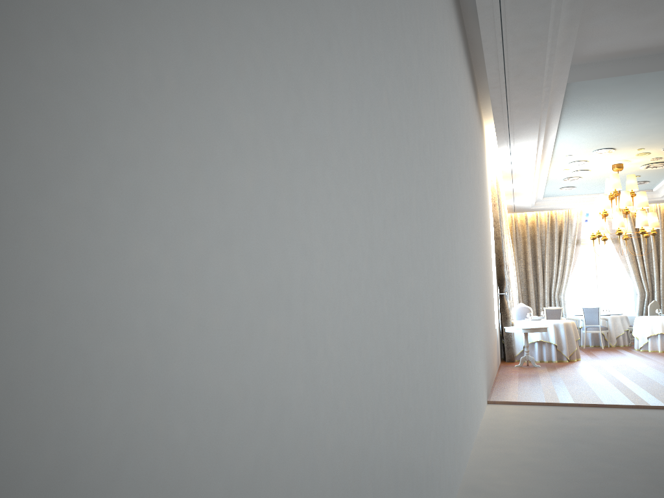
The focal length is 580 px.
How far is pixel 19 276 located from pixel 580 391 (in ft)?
27.7

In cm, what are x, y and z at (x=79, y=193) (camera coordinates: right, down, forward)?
(-29, -6, 66)

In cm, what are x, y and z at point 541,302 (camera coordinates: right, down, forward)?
(642, 164, 1764)

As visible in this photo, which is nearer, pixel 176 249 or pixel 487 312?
pixel 176 249

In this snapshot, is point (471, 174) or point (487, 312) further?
point (487, 312)

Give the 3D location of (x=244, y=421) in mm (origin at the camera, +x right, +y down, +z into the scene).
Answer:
(-155, 304, 1012)

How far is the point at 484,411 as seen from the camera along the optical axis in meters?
6.80

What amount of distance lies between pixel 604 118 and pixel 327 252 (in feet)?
31.9

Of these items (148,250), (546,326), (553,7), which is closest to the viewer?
(148,250)

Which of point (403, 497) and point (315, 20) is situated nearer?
point (315, 20)

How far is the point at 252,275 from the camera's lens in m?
1.07

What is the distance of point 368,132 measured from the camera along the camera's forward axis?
6.56ft

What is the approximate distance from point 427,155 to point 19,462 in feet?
9.89

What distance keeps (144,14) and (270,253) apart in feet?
1.67

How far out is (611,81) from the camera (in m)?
8.11

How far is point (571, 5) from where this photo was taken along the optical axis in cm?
591

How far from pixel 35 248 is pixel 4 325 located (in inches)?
3.3

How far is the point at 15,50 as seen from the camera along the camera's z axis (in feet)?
1.91

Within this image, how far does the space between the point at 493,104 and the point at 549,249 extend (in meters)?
10.7

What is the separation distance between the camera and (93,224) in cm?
68

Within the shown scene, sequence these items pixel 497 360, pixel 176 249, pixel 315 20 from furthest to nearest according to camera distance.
pixel 497 360, pixel 315 20, pixel 176 249

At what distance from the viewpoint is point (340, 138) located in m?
1.67

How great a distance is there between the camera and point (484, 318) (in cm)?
757
